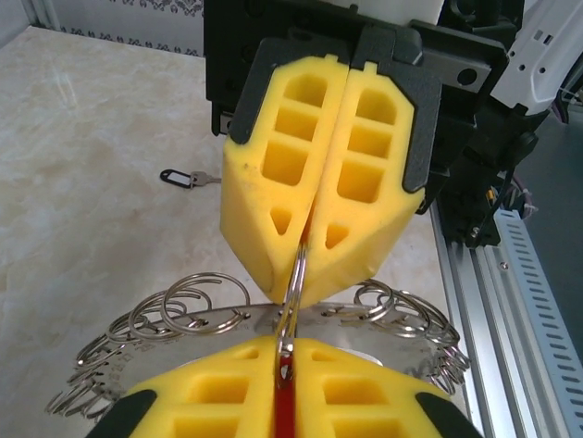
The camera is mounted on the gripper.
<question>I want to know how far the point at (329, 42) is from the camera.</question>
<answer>Approx. 4.2 inches.</answer>
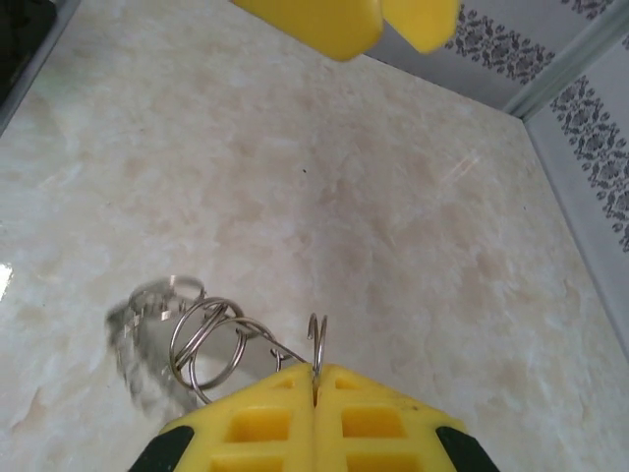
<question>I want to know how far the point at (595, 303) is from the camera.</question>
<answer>Approx. 20.5 inches.</answer>
